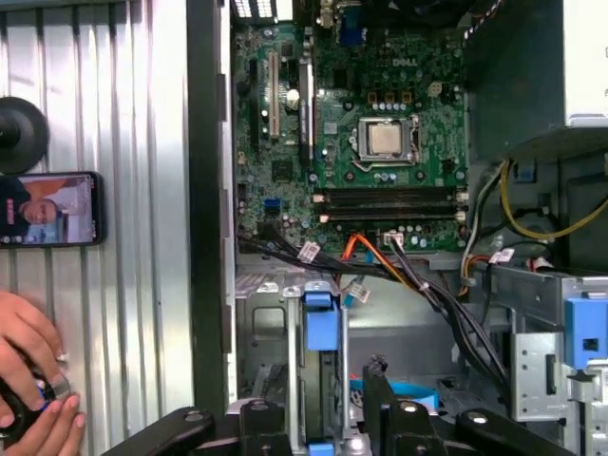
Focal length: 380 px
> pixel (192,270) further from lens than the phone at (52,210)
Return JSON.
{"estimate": false}
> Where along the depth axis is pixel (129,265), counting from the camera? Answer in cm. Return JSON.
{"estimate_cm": 41.3}
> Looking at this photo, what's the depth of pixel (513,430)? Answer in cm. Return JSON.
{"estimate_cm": 9.8}
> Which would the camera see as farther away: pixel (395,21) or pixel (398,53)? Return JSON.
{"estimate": "pixel (398,53)"}
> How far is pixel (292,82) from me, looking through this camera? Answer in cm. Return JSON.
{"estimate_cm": 39.2}
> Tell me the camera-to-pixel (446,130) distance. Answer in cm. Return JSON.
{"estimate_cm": 39.9}
